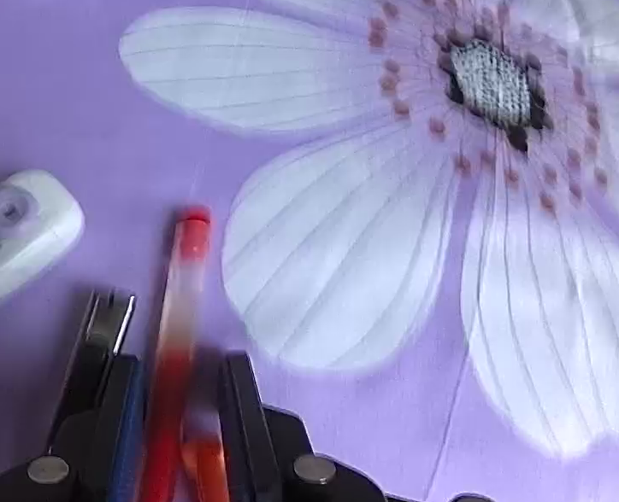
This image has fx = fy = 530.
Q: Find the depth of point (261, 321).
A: From where the picture was taken, point (261, 321) is about 13.3 cm away.
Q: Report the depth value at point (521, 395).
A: Along the camera's viewing axis, point (521, 395) is 13.6 cm out.
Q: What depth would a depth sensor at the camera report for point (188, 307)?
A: Point (188, 307) has a depth from the camera of 12.9 cm.
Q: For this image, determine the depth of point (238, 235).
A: From where the picture was taken, point (238, 235) is about 14.2 cm away.
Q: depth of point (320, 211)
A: Relative to the camera, point (320, 211) sits at a depth of 14.9 cm.
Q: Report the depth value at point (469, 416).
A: The distance from the camera to point (469, 416) comes out to 13.2 cm.
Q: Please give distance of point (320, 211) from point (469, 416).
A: The actual distance between point (320, 211) and point (469, 416) is close to 7.0 cm.
